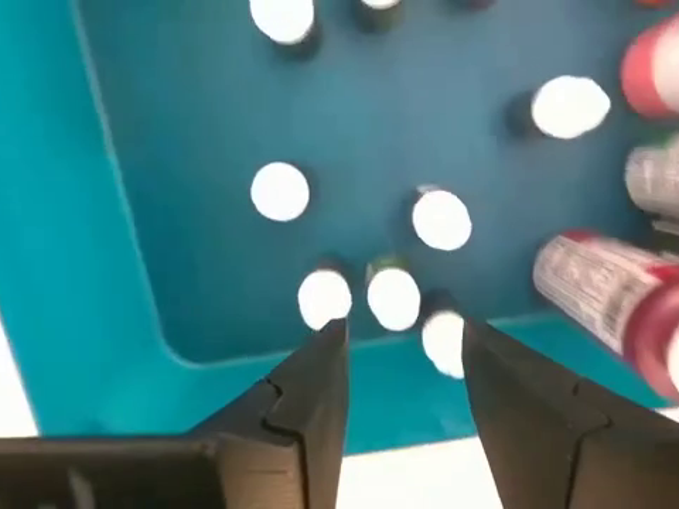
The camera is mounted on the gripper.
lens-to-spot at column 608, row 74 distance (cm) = 17.2
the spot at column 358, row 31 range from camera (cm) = 17.4
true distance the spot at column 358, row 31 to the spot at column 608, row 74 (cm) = 9.8
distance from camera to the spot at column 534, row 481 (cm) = 7.0
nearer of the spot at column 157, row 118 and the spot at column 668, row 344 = spot at column 668, row 344
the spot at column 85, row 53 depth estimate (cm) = 17.9
